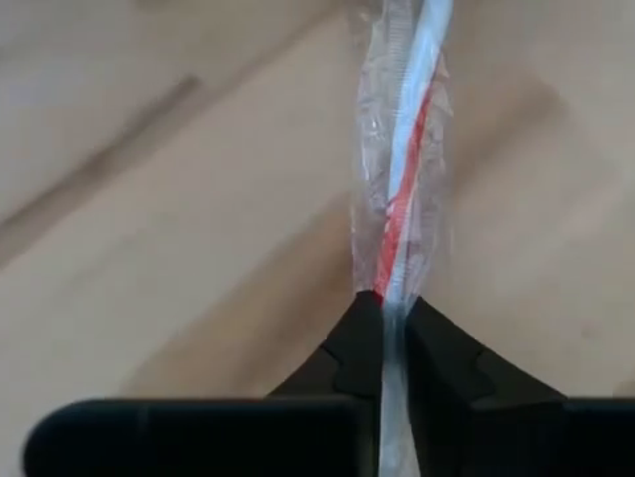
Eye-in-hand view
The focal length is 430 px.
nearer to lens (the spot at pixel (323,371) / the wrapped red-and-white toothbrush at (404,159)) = the spot at pixel (323,371)
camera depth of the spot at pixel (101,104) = 0.122 m
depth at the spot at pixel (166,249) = 0.118 m
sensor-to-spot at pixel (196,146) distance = 0.121 m
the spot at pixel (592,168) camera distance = 0.117 m
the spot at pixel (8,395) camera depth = 0.117 m
